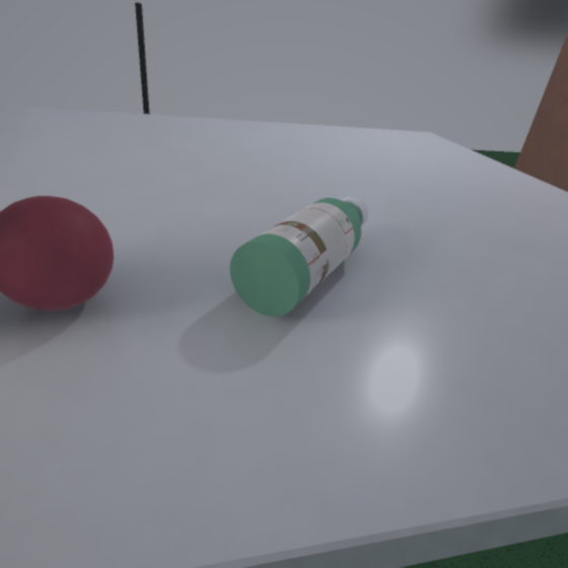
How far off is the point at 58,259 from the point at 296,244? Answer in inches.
5.1

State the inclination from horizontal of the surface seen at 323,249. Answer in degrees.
56

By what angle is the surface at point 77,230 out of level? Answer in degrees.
50

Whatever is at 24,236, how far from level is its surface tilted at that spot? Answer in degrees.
49

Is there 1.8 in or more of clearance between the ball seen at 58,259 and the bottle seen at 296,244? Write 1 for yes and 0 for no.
1

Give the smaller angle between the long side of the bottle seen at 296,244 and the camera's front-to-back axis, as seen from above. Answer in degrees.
26

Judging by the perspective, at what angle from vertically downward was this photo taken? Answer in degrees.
59

